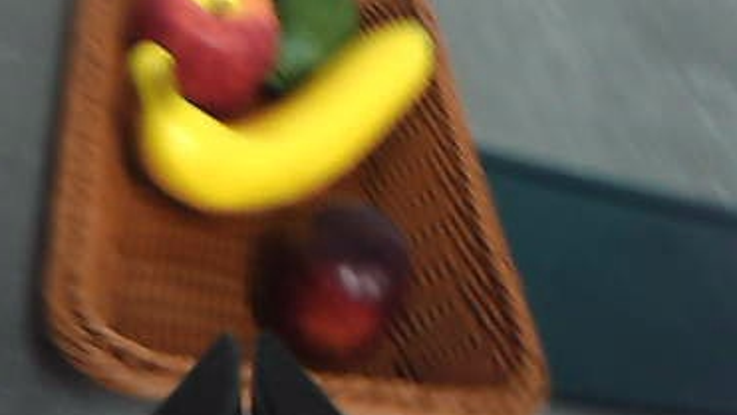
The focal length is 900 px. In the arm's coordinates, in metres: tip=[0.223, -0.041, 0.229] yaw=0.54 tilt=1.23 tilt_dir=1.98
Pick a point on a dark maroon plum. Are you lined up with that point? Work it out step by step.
Dark maroon plum: pixel (334, 276)
Where the gripper would land if lowered vertically: below the image
Error right in the image ~ 0.085 m
Error up in the image ~ 0.152 m
Image right, in the arm's axes = (cos(yaw), sin(yaw)) = (cos(0.54), sin(0.54)) = (0.858, 0.514)
Image up, in the arm's axes = (-sin(yaw), cos(yaw)) = (-0.514, 0.858)
Move = error right * image right + error up * image up = 0.085 * (0.858, 0.514) + 0.152 * (-0.514, 0.858) = (-0.005, 0.174) m
New position = tip + move = (0.223, -0.041) + (-0.005, 0.174) = (0.218, 0.133) m
Distance to move = sqrt((-0.005)**2 + 0.174**2) = 0.174 m
Lined up (within 0.02 m)? 0.174 >= 0.02, so no
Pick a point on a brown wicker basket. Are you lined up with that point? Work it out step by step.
Brown wicker basket: pixel (94, 261)
Where the gripper would land if lowered vertically: below the image
Error right in the image ~ -0.006 m
Error up in the image ~ 0.136 m
Image right, in the arm's axes = (cos(yaw), sin(yaw)) = (cos(0.54), sin(0.54)) = (0.858, 0.514)
Image up, in the arm's axes = (-sin(yaw), cos(yaw)) = (-0.514, 0.858)
Move = error right * image right + error up * image up = -0.006 * (0.858, 0.514) + 0.136 * (-0.514, 0.858) = (-0.075, 0.114) m
New position = tip + move = (0.223, -0.041) + (-0.075, 0.114) = (0.148, 0.073) m
Distance to move = sqrt((-0.075)**2 + 0.114**2) = 0.136 m
Lined up (within 0.02 m)? 0.136 >= 0.02, so no
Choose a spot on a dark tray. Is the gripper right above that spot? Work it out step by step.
Dark tray: pixel (660, 298)
Where the gripper would land if lowered vertically: below the image
Error right in the image ~ 0.315 m
Error up in the image ~ 0.248 m
Image right, in the arm's axes = (cos(yaw), sin(yaw)) = (cos(0.54), sin(0.54)) = (0.858, 0.514)
Image up, in the arm's axes = (-sin(yaw), cos(yaw)) = (-0.514, 0.858)
Move = error right * image right + error up * image up = 0.315 * (0.858, 0.514) + 0.248 * (-0.514, 0.858) = (0.143, 0.375) m
New position = tip + move = (0.223, -0.041) + (0.143, 0.375) = (0.366, 0.334) m
Distance to move = sqrt(0.143**2 + 0.375**2) = 0.401 m
Lined up (within 0.02 m)? 0.401 >= 0.02, so no
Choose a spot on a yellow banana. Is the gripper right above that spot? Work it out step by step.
Yellow banana: pixel (285, 139)
Where the gripper would land if lowered vertically: below the image
Error right in the image ~ 0.068 m
Error up in the image ~ 0.226 m
Image right, in the arm's axes = (cos(yaw), sin(yaw)) = (cos(0.54), sin(0.54)) = (0.858, 0.514)
Image up, in the arm's axes = (-sin(yaw), cos(yaw)) = (-0.514, 0.858)
Move = error right * image right + error up * image up = 0.068 * (0.858, 0.514) + 0.226 * (-0.514, 0.858) = (-0.058, 0.229) m
New position = tip + move = (0.223, -0.041) + (-0.058, 0.229) = (0.165, 0.188) m
Distance to move = sqrt((-0.058)**2 + 0.229**2) = 0.236 m
Lined up (within 0.02 m)? 0.236 >= 0.02, so no
